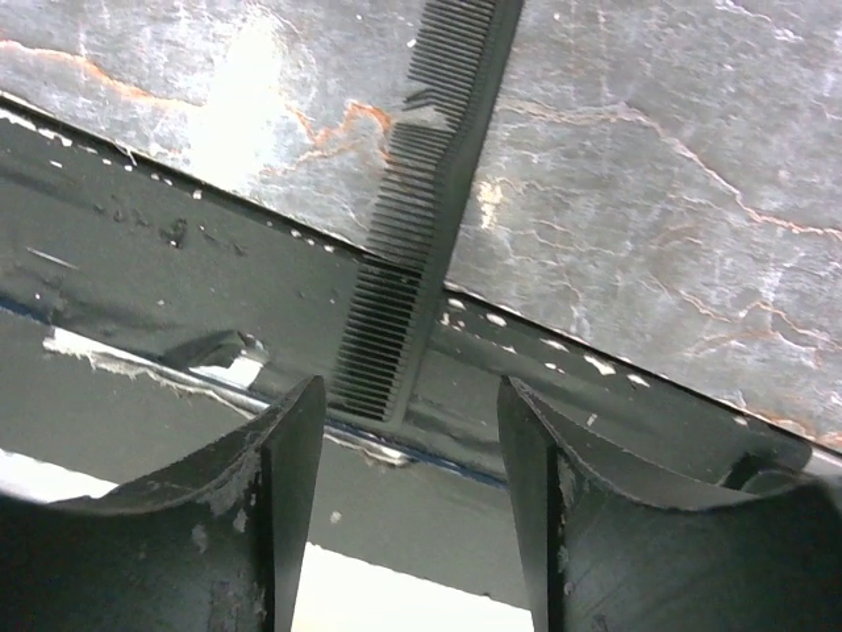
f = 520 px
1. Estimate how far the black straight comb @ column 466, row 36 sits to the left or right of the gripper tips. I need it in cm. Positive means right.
1.7
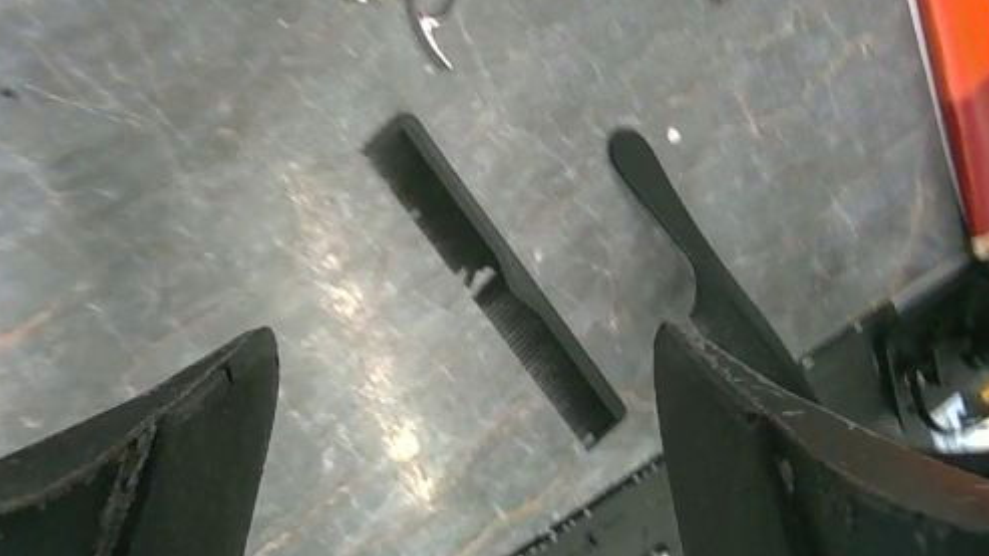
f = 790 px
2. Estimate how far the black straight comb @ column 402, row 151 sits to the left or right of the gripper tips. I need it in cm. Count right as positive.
-2.7
